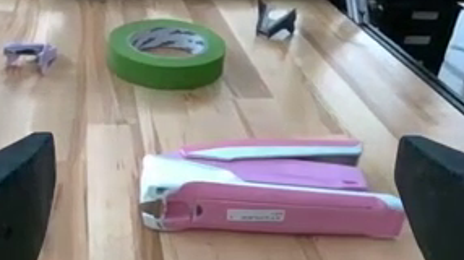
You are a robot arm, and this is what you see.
If the green tape roll were turned to face the stapler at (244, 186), would it be facing to the right or left in the photo? Answer: Right
Suppose you list the objects from nearest to farthest relative to the camera. Is the green tape roll listed earlier than the stapler? Answer: No
For someone facing the camera, would it be right to tell them the stapler is on their right compared to the green tape roll? Answer: No
Using screen coordinates where y increases downward, is the dy needed to move a cursor from the stapler to the green tape roll negative or positive? Answer: Negative
A rope from the camera is just long enough to reach the stapler. Would it reach the green tape roll too? Answer: No
